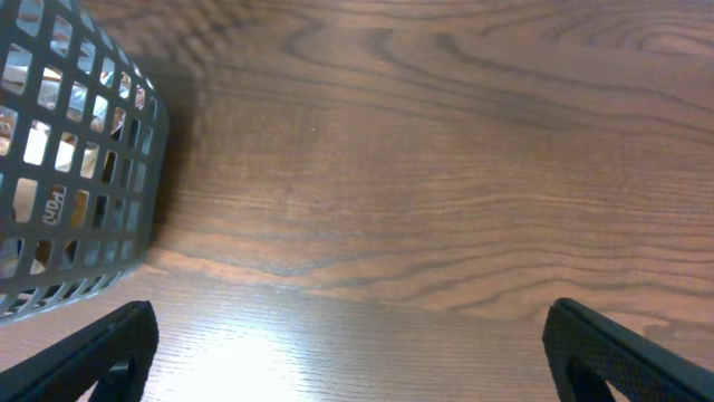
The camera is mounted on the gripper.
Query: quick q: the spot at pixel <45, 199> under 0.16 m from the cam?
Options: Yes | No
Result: No
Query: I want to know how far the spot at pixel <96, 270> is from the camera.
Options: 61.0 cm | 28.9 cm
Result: 28.9 cm
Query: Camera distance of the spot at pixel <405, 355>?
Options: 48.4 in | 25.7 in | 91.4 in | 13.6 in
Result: 13.6 in
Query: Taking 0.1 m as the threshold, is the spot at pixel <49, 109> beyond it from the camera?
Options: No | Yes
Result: Yes
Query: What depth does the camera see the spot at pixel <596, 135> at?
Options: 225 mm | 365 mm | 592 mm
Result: 365 mm
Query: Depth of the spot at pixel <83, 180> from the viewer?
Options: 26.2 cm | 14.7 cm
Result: 26.2 cm
